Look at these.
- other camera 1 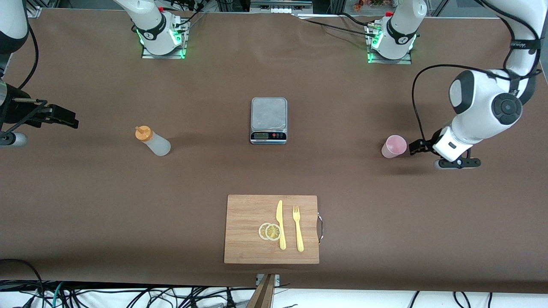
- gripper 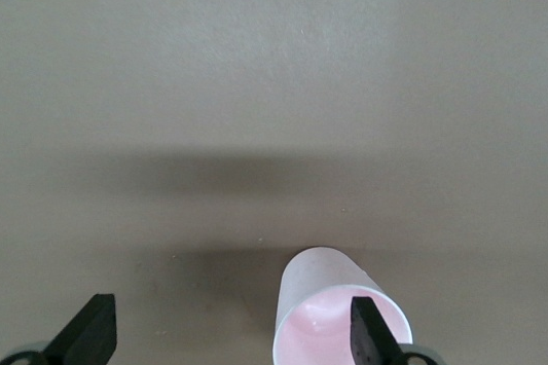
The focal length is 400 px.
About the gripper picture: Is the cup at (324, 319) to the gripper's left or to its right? To grasp the cup at (324, 319), the jaws have to slide right.
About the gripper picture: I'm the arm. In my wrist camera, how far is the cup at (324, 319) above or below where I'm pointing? From the hand camera's perspective, the cup at (324, 319) is offset from the gripper centerline by 6.9 cm down.
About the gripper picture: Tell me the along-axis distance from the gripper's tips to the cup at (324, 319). The forward distance from the fingertips along the gripper's pointing direction to the cup at (324, 319) is 12.0 cm.
